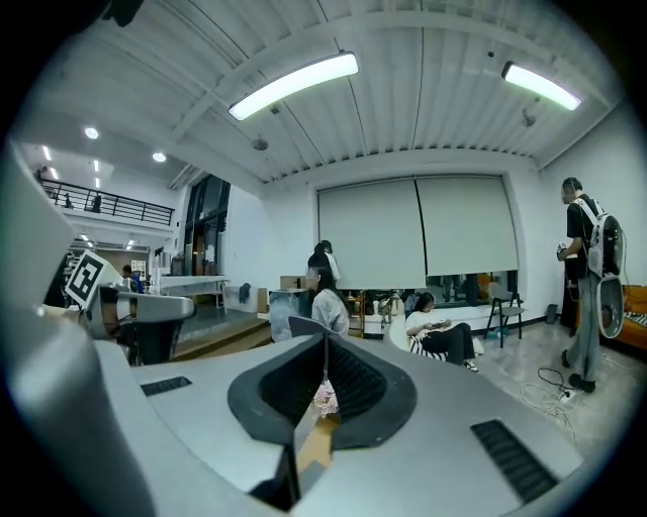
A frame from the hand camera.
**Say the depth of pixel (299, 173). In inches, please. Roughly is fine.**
Looks like 103 inches.

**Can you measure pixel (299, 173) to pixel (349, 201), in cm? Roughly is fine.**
Just about 109 centimetres.

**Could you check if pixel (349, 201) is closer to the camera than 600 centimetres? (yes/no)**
Yes.

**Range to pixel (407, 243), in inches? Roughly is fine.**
Depth: 86 inches.

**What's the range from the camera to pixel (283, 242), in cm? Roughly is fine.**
About 277 centimetres.

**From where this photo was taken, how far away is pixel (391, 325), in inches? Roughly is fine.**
Approximately 69 inches.

